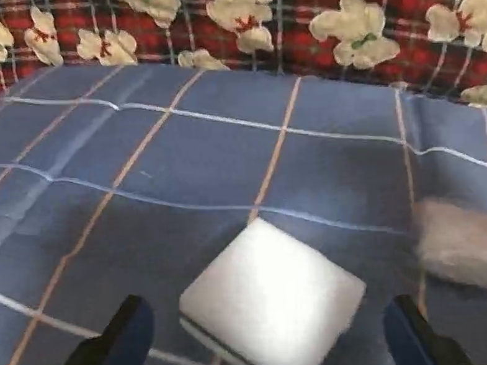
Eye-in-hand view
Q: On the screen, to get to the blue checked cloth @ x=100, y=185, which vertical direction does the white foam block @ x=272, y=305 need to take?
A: Up
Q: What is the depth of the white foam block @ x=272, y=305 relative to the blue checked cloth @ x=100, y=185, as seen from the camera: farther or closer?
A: Closer
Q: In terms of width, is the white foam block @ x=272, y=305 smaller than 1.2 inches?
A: Nope
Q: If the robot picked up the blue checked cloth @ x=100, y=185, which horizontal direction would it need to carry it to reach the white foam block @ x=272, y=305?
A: Right
